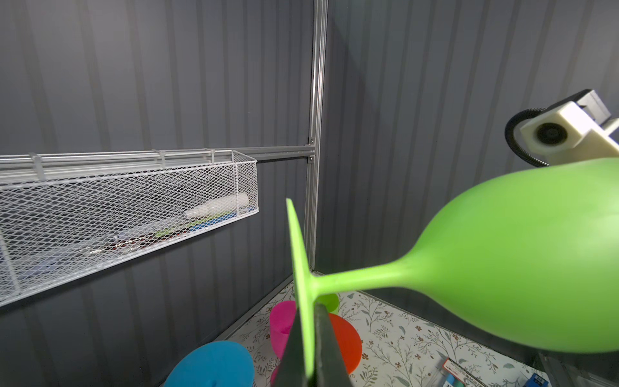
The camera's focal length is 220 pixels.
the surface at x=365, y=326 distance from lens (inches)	24.9
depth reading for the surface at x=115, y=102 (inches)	13.4
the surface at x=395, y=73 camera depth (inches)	25.1
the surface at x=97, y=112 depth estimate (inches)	12.8
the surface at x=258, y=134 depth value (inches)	23.8
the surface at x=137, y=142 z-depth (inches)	14.7
